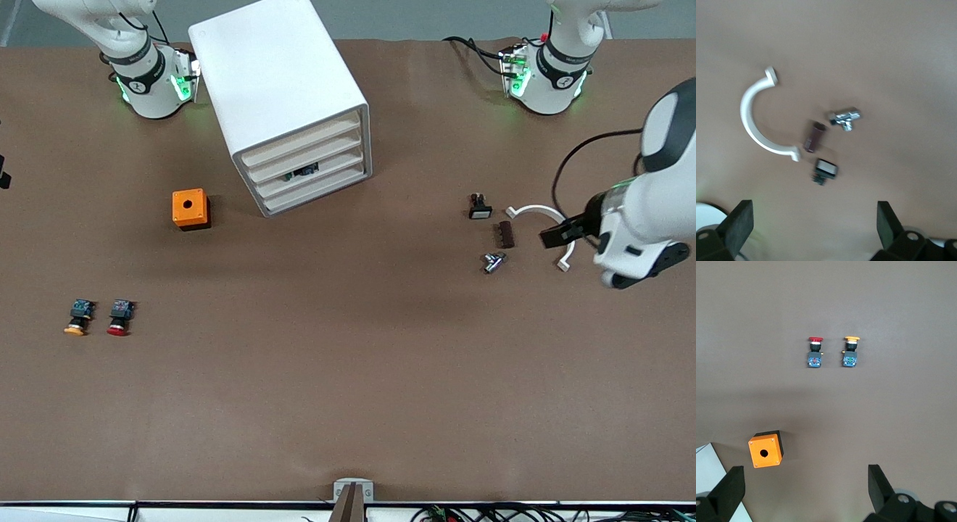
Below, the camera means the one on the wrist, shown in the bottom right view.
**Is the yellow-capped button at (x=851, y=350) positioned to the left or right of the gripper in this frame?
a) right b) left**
a

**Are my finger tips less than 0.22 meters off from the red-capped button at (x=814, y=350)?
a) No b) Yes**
a

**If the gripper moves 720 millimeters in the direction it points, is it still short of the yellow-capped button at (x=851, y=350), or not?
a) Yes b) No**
b

